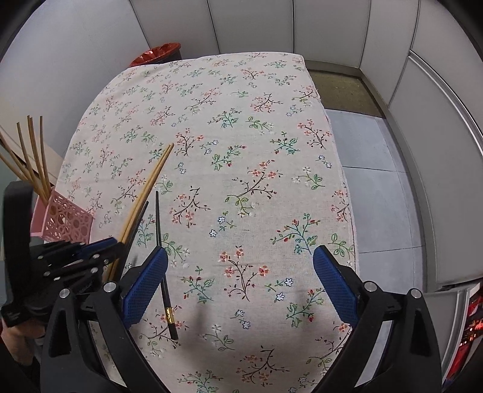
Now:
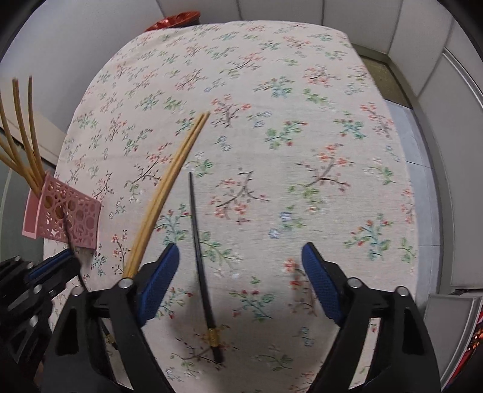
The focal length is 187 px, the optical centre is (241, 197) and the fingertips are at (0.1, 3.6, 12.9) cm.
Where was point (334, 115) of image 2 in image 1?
[271, 137]
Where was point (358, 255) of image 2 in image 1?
[284, 249]
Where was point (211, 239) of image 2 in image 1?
[168, 238]
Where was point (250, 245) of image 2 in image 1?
[195, 242]
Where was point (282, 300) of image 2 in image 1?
[219, 285]
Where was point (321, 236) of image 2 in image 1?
[250, 234]
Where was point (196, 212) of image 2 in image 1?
[159, 220]
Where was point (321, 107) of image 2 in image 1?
[261, 131]
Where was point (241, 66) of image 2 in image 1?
[201, 102]
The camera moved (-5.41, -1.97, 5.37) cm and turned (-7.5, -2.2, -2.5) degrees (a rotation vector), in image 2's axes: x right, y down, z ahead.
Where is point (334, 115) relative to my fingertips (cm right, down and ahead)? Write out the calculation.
Match in image 1: (271, 137)
Lens distortion: too large to triangulate
Depth by eye ≈ 18.6 cm
Right of the camera ≈ 11.1 cm
Down from the camera ≈ -9.7 cm
Offset = (right, down, depth) - fingertips = (11.1, -9.7, 18.6) - (0.1, 3.6, 12.9) = (11.0, -13.3, 5.7) cm
Would closing now pinch that exact spot? no
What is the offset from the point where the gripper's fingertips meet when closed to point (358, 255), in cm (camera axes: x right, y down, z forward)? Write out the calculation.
Match in image 1: (284, 249)
Lens distortion: too large to triangulate
Depth by eye ≈ 13.7 cm
Right of the camera ≈ 10.5 cm
Down from the camera ≈ 5.2 cm
Offset = (right, down, depth) - fingertips = (10.5, 5.2, 13.7) - (0.1, 3.6, 12.9) = (10.4, 1.6, 0.8) cm
Would closing now pinch that exact spot? no
